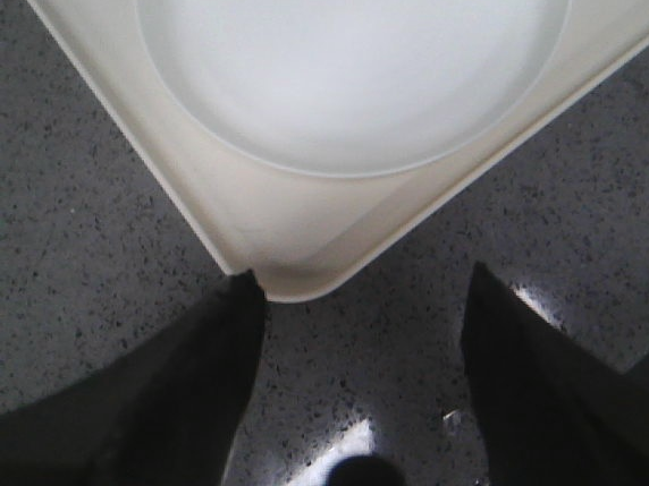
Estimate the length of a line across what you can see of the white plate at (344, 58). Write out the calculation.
True size ≈ 16.8 cm
Opposite edges: (152, 59), (547, 59)
Apparent size = 547 - 152 = 395 px
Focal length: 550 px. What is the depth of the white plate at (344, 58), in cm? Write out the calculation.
Distance from the camera = focal length · true size / apparent size = 550 · 16.8 / 395 = 23.4 cm
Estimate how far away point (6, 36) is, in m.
0.269
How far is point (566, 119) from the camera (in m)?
0.236
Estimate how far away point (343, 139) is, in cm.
23.9
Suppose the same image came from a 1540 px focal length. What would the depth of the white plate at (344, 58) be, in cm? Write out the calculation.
Distance from the camera = focal length · true size / apparent size = 1540 · 16.8 / 395 = 65.5 cm
